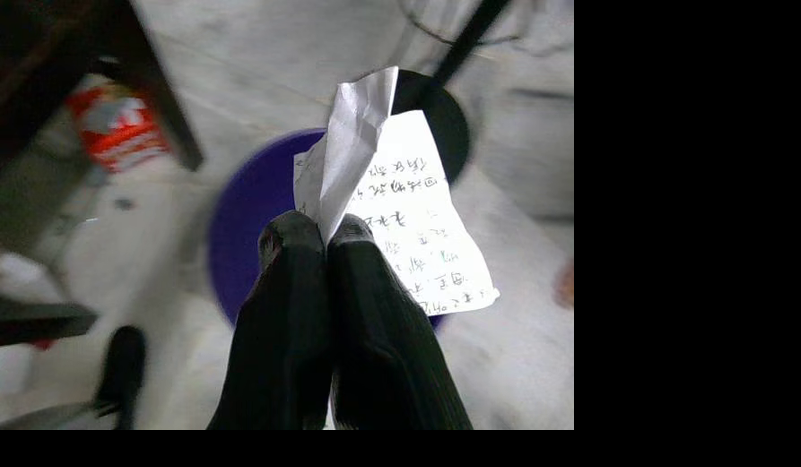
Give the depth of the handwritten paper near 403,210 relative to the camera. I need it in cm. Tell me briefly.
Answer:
The depth is 12.1 cm.
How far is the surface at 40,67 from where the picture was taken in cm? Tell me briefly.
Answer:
That's 27.5 cm.
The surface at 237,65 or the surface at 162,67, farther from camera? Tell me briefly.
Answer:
The farther one is the surface at 237,65.
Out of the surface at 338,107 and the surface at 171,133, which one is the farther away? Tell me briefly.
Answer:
The surface at 171,133 is the more distant one.
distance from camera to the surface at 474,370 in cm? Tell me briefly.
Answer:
Depth: 64.5 cm.
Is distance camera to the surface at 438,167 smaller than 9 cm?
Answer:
Nope
